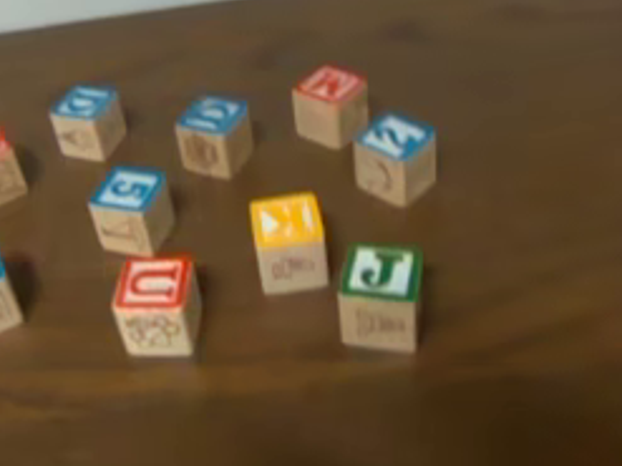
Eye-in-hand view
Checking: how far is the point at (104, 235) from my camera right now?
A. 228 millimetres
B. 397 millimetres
B
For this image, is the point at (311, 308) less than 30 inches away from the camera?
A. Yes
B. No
A
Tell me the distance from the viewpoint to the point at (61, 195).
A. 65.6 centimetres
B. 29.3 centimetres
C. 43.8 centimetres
C
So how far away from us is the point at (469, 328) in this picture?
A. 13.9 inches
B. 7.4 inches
A
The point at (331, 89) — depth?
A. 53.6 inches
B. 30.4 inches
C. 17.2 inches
C
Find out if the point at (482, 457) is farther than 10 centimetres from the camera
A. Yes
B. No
A
